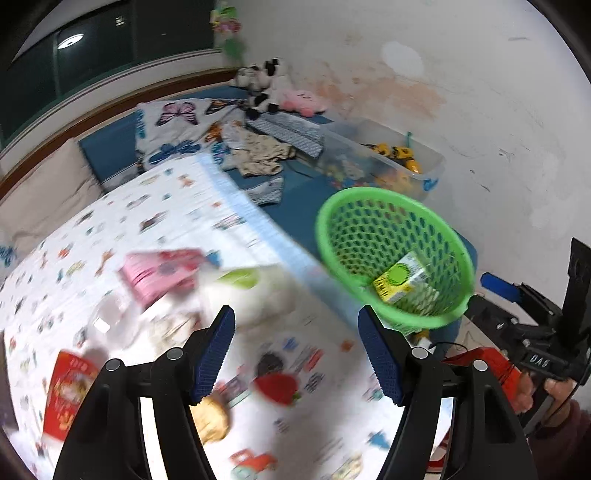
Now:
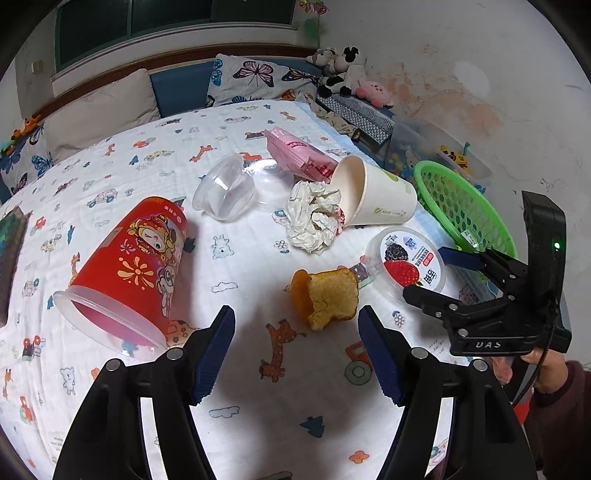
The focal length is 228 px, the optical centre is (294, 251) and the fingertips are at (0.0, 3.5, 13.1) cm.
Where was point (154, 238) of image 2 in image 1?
[71, 393]
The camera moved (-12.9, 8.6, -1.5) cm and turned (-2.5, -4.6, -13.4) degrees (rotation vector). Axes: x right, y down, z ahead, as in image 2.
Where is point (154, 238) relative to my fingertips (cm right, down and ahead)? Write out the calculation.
Same point in image 1: (71, 393)
Lens distortion: too large to triangulate
Depth by eye ≈ 13.3 cm
Right of the camera ≈ -9.5 cm
Down from the camera ≈ -0.8 cm
From the fingertips = (right, down, depth) − fingertips = (-9.5, -0.8, 13.3) − (0.0, 3.5, 13.1) = (-9.5, -4.3, 0.2) cm
Would closing now pinch that exact spot? no
